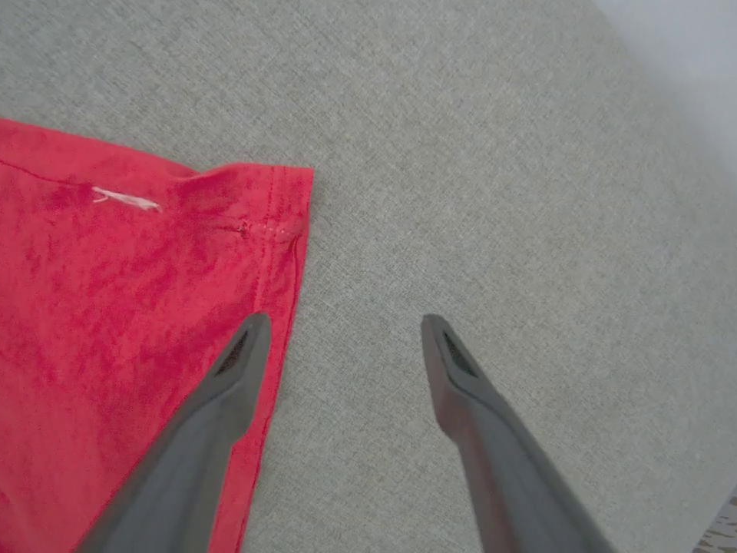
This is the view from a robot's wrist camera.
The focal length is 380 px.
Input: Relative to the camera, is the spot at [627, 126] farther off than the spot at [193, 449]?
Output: yes
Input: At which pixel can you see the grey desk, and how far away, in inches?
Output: [508, 191], 8.1 in
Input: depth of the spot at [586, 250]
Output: approximately 8.8 in
